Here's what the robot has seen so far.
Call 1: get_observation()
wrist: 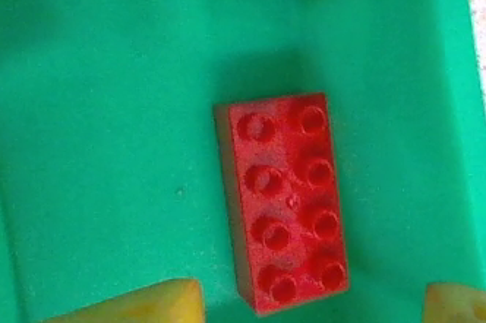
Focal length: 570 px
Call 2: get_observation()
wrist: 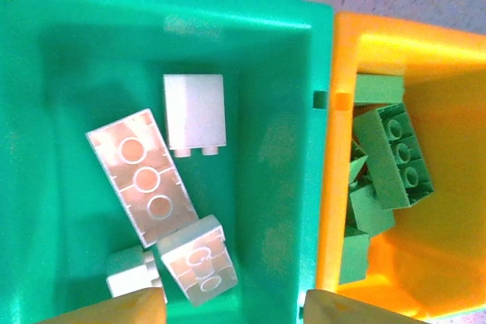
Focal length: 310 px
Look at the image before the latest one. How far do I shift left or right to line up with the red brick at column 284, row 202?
Left 9 millimetres.

